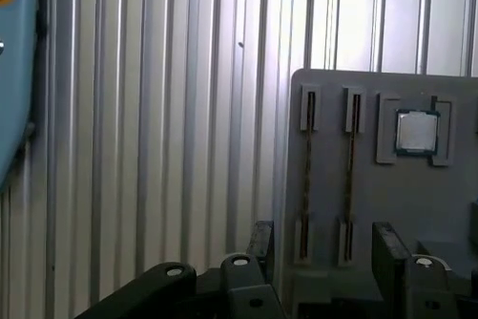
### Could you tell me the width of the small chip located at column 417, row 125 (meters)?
0.032 m

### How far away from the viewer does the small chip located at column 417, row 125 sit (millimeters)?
307 mm

